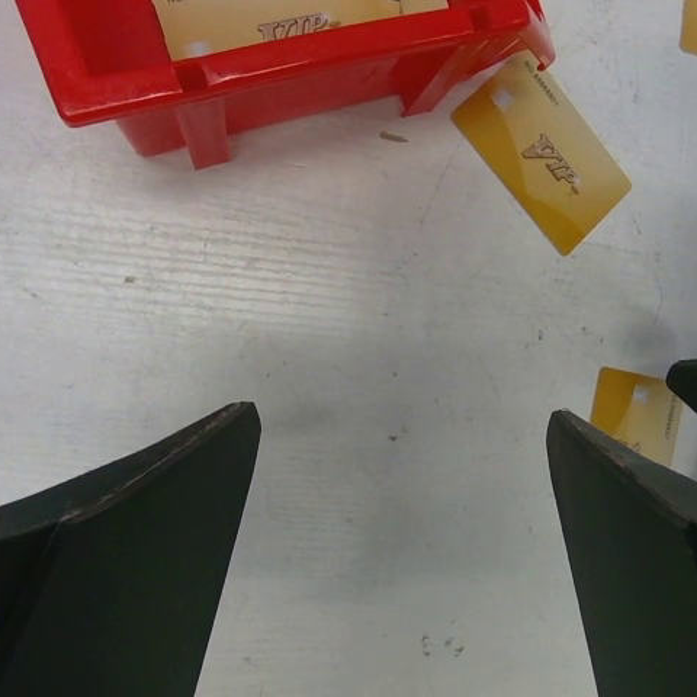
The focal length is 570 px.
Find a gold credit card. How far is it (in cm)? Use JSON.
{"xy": [520, 122], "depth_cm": 26.5}
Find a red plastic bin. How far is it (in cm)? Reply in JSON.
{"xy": [100, 54], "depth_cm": 15.7}
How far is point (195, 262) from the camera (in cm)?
22.8
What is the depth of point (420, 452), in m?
0.259
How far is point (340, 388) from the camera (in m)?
0.247
